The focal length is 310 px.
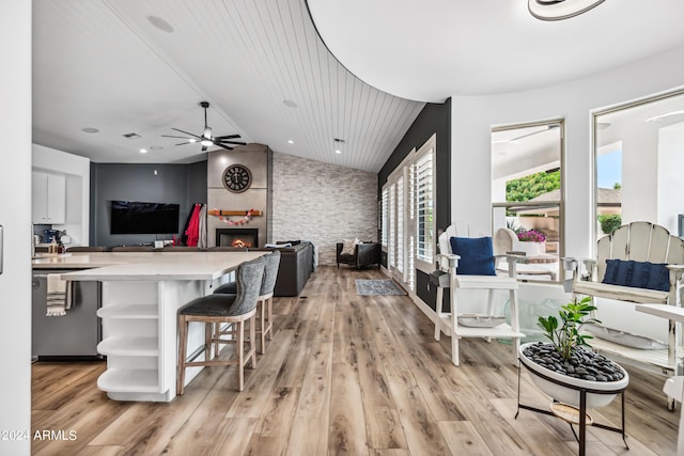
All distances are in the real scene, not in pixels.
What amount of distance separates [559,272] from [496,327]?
1.04 m

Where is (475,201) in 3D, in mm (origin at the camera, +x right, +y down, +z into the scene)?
(1344, -270, 3086)

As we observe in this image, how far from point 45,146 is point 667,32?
29.6ft

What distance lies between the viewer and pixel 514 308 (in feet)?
8.07

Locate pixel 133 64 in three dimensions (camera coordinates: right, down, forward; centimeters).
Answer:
(-275, -215, 402)

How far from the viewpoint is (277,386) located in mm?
2068

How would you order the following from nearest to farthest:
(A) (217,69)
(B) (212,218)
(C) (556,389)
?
(C) (556,389)
(A) (217,69)
(B) (212,218)

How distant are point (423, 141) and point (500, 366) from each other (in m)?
2.88

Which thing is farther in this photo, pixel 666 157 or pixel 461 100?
pixel 461 100

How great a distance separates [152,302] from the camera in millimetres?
1982

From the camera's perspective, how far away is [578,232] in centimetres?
279

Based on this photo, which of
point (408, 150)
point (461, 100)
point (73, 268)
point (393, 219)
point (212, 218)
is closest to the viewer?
point (73, 268)

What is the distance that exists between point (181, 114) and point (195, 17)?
3.12m

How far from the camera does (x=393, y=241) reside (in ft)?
20.9

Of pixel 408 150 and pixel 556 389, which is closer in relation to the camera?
pixel 556 389

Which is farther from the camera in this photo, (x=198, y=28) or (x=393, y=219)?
(x=393, y=219)

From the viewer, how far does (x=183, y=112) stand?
5.66 m

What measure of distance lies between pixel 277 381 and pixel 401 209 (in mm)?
4109

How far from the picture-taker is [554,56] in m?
2.30

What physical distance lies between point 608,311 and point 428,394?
1884mm

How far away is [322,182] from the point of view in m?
8.74

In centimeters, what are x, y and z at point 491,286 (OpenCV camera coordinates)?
(121, 48, 247)

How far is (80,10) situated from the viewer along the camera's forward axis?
120 inches
